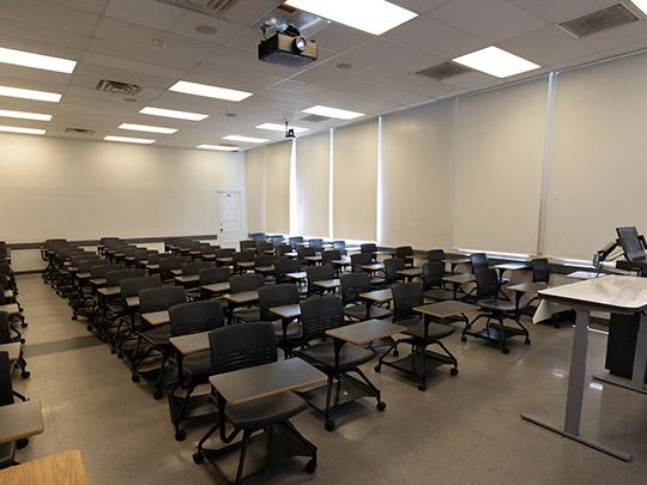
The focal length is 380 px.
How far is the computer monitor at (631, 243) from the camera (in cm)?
389.3
